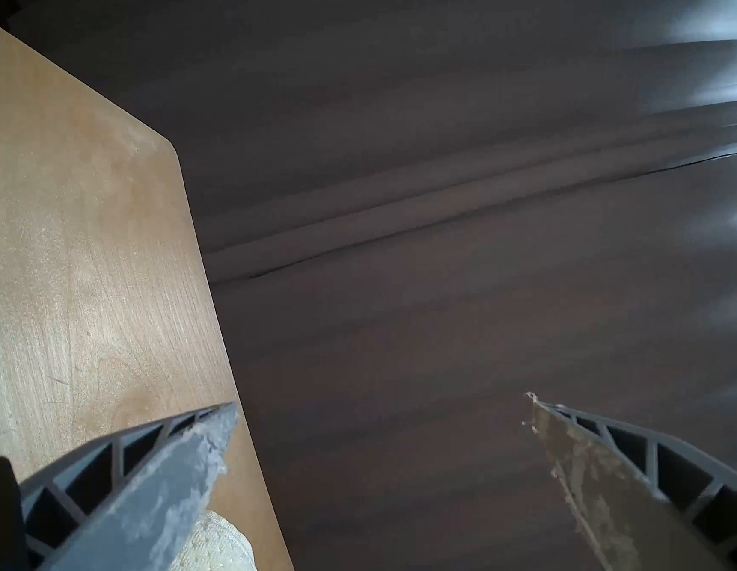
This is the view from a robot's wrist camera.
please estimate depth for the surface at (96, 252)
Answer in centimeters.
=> approx. 28.5cm
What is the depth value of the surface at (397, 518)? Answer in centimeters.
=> approx. 97.3cm
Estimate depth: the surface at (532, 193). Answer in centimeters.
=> approx. 98.6cm
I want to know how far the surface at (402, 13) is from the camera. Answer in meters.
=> approx. 0.997m
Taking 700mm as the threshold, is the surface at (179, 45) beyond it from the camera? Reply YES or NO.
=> YES
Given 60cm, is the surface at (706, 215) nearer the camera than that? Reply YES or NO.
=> NO
